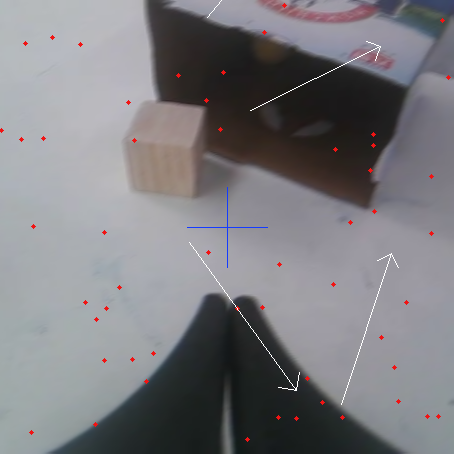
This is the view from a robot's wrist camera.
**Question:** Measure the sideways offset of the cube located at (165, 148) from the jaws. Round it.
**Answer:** Left 0.05 meters

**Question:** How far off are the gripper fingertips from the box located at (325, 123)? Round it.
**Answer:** About 0.42 meters

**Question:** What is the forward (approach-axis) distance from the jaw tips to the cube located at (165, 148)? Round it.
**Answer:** About 0.28 meters

